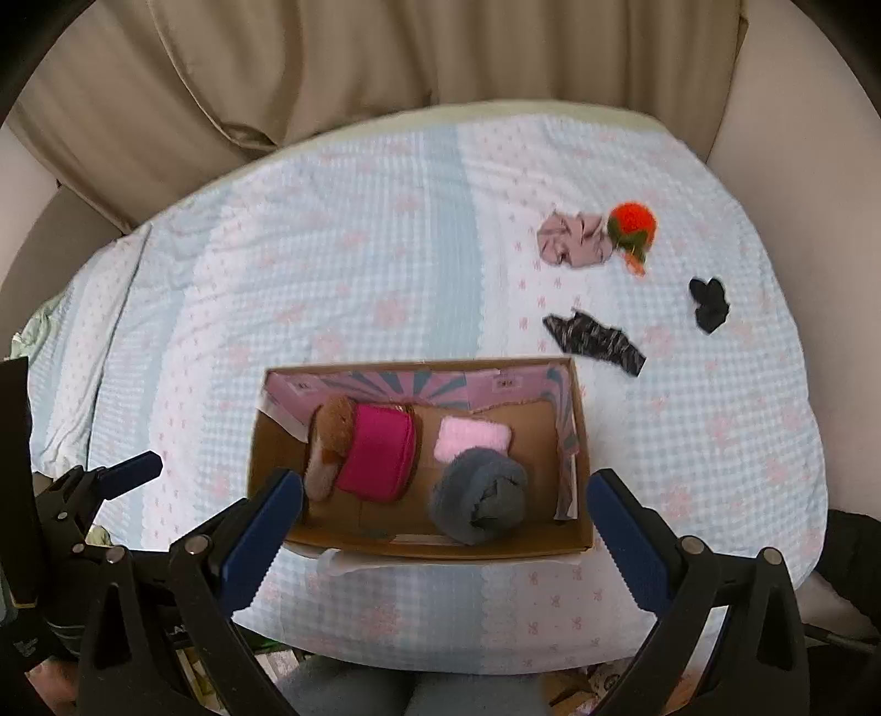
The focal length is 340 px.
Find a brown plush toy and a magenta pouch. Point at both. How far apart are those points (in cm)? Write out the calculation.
Brown plush toy: at (333, 424), depth: about 34.9 cm
Magenta pouch: at (379, 452), depth: about 34.1 cm
Offset in the image plane: about 5.7 cm
Depth offset = 34.9 - 34.1 = 0.8 cm
Straight-line distance = sqrt(offset in the image plane^2 + depth offset^2) = sqrt(5.7^2 + 0.8^2) = 5.8 cm
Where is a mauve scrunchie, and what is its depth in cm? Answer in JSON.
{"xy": [576, 240], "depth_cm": 39.9}
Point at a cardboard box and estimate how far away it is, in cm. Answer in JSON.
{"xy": [441, 543], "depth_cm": 26.8}
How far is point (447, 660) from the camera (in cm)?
26.7
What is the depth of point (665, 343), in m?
0.360
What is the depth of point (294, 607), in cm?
30.5
